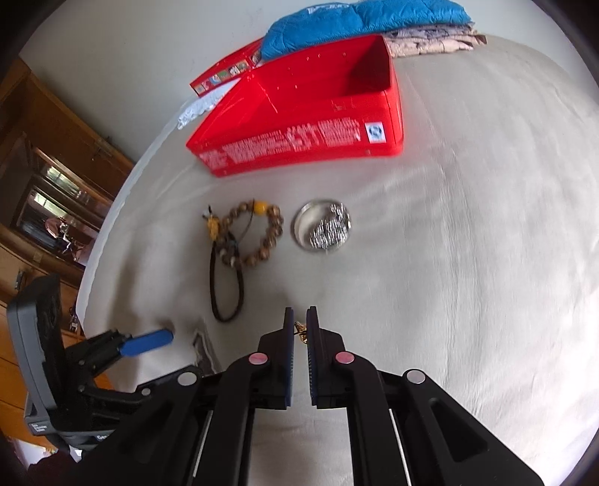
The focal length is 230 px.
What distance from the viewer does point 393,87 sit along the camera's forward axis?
13.3cm

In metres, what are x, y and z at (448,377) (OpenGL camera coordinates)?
(0.090, -0.074, -0.103)

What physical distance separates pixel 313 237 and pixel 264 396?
0.134 metres

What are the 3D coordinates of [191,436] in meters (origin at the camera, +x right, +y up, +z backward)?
(-0.031, -0.052, -0.045)

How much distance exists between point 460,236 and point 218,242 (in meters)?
0.211

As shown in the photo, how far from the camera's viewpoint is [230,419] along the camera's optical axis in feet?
0.160

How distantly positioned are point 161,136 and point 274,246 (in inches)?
31.65

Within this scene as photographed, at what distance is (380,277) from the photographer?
0.489 feet

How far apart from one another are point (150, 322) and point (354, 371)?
267 millimetres

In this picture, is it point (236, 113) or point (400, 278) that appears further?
point (236, 113)

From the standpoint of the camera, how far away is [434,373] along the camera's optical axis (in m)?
0.108

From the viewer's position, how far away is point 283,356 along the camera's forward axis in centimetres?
8.2

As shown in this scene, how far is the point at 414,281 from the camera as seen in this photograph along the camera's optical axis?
0.451 feet

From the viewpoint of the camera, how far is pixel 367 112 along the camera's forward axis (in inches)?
5.94

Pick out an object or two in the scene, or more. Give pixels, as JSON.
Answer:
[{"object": "small gold charm", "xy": [301, 332]}, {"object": "wooden cabinet", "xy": [49, 168]}]

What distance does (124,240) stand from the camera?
1.243ft

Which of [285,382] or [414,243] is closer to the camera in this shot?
[285,382]

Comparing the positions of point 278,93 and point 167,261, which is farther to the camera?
point 278,93
